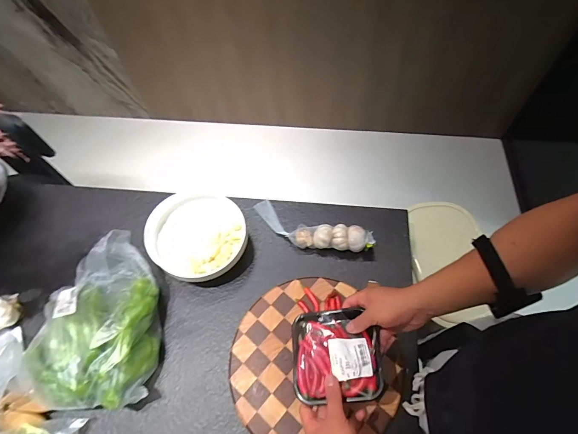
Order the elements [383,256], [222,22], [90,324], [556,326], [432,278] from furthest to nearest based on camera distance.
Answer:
[222,22] > [383,256] > [90,324] > [432,278] > [556,326]

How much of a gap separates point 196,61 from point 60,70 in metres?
0.797

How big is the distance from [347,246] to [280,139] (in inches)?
65.77

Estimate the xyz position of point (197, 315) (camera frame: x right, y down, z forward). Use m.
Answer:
(-0.191, 0.207, 0.696)

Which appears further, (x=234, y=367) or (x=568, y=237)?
(x=234, y=367)

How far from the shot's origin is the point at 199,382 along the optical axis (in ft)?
2.080

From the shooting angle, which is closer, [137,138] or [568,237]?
[568,237]

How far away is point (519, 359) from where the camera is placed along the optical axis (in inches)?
14.44

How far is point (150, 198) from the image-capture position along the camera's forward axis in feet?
2.737

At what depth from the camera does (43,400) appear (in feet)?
1.938

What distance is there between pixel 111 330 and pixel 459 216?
2.881ft

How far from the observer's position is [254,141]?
2336 millimetres

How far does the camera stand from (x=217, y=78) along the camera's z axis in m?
1.936

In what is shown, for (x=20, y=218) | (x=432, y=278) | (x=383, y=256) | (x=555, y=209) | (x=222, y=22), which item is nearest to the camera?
(x=555, y=209)

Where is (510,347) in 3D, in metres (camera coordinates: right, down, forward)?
(0.266, 0.157, 0.382)

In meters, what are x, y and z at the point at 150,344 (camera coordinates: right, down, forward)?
(-0.264, 0.244, 0.635)

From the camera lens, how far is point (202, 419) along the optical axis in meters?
0.604

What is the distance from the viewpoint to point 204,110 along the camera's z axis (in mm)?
2135

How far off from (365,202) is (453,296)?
2207 mm

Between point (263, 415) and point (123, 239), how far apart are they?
0.439m

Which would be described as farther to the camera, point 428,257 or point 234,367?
point 428,257

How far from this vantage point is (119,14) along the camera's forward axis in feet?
5.172

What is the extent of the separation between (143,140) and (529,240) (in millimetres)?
2210
